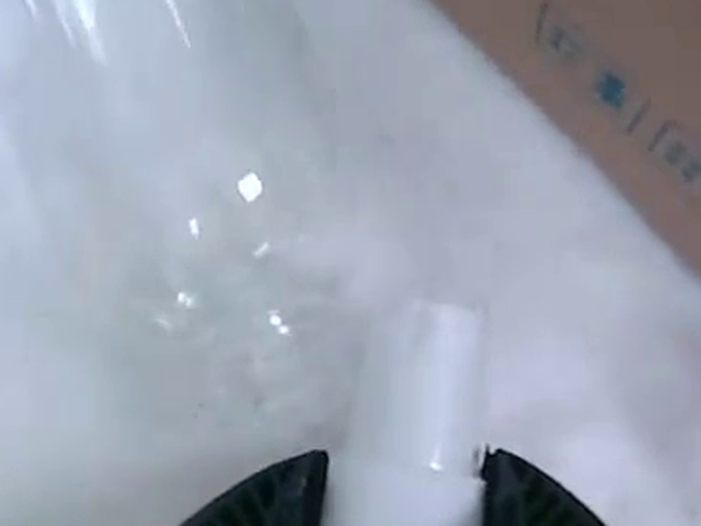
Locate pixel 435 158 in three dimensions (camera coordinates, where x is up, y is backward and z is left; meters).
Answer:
(0.017, -0.143, -0.014)

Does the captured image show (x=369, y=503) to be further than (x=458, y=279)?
No

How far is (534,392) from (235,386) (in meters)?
0.05

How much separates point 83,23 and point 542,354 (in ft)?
0.31

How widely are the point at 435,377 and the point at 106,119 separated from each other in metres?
0.07

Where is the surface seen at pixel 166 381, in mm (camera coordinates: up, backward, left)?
(-19, -139, 29)

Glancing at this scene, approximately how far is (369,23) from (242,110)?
0.084 ft

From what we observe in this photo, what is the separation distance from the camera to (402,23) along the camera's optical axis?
0.485ft

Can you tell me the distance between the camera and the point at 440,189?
5.58 inches

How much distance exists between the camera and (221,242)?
143mm

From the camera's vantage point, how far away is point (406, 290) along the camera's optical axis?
138 mm

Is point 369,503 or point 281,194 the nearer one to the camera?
point 369,503

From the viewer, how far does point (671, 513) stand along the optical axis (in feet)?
0.42

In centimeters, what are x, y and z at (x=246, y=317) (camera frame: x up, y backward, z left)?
(-0.9, -14.0, 1.7)

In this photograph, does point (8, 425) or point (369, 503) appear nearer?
point (369, 503)

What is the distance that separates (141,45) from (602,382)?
0.310ft

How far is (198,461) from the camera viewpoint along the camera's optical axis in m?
0.14

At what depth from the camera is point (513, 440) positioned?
0.13m

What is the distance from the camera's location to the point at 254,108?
14.8 cm

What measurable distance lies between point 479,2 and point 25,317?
3.39 inches

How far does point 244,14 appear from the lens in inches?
5.95
